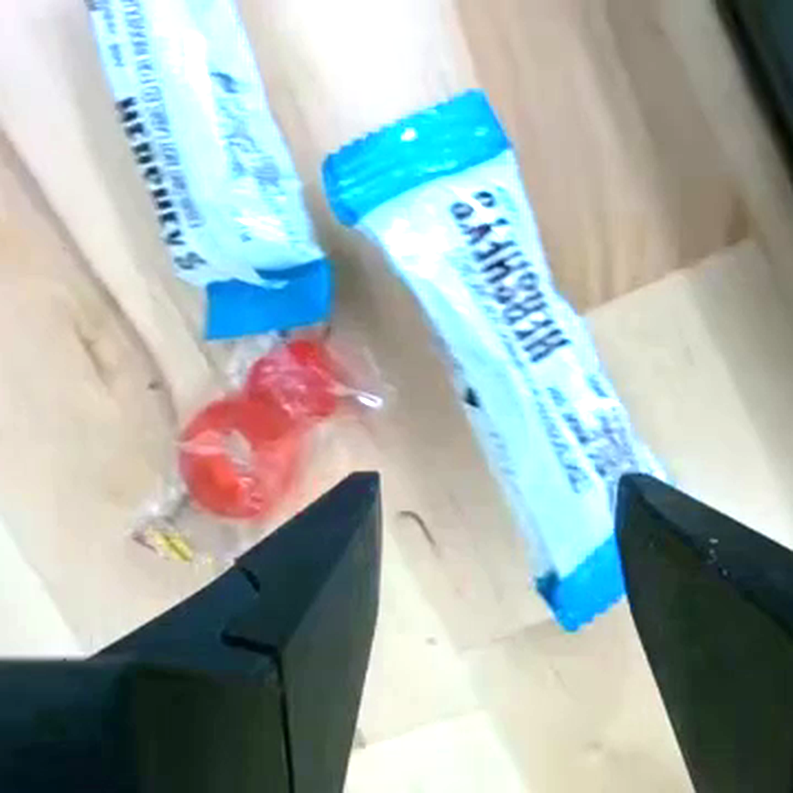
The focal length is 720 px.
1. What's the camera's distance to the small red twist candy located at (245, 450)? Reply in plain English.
Looks like 14.9 cm.
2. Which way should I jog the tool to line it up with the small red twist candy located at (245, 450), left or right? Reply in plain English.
Left, I think.
